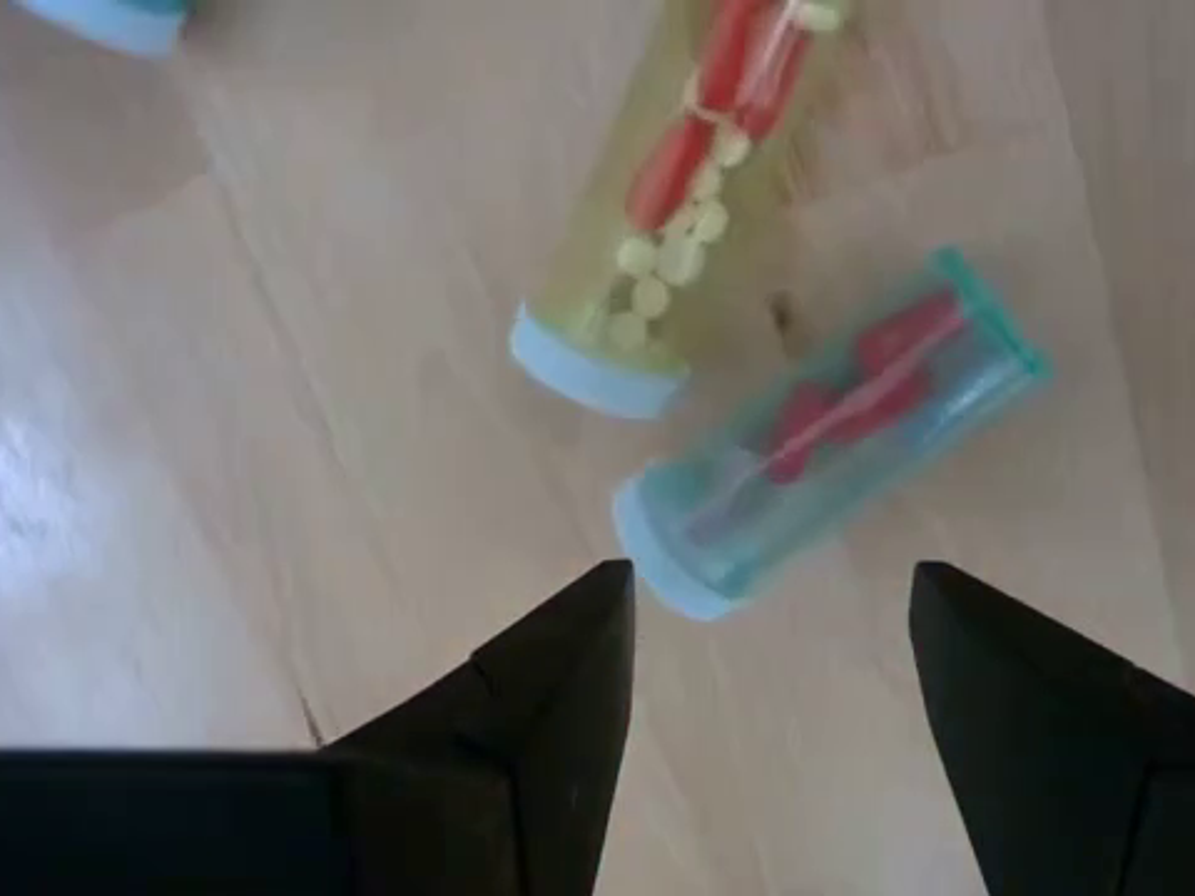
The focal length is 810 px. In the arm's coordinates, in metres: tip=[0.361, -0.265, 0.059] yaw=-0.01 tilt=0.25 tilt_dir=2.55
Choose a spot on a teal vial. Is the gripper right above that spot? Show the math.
Teal vial: at (835, 436)
Where the gripper would land: (788, 530)
Offset right in the picture ≈ 0.008 m
Offset up in the picture ≈ 0.016 m
Picture right, in the arm's axes = (cos(yaw), sin(yaw)) = (cos(-0.01), sin(-0.01)) = (1.000, -0.010)
Picture up, in the arm's axes = (-sin(yaw), cos(yaw)) = (0.010, 1.000)
Move = offset right · picture right + offset up · picture up = 0.008 · (1.000, -0.010) + 0.016 · (0.010, 1.000) = (0.008, 0.016) m
Target = tip + move = (0.361, -0.265) + (0.008, 0.016) = (0.369, -0.249) m
Distance to move = √(0.008² + 0.016²) = 0.018 m
Lined up (within 0.02 m)? 0.018 < 0.02, so yes
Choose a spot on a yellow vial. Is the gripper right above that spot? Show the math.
Yellow vial: at (683, 205)
Where the gripper would land: (788, 530)
Offset right in the picture ≈ -0.018 m
Offset up in the picture ≈ 0.054 m
Picture right, in the arm's axes = (cos(yaw), sin(yaw)) = (cos(-0.01), sin(-0.01)) = (1.000, -0.010)
Picture up, in the arm's axes = (-sin(yaw), cos(yaw)) = (0.010, 1.000)
Move = offset right · picture right + offset up · picture up = -0.018 · (1.000, -0.010) + 0.054 · (0.010, 1.000) = (-0.017, 0.054) m
Target = tip + move = (0.361, -0.265) + (-0.017, 0.054) = (0.344, -0.211) m
Distance to move = √((-0.017)² + 0.054²) = 0.057 m
Lined up (within 0.02 m)? 0.057 ≥ 0.02, so no
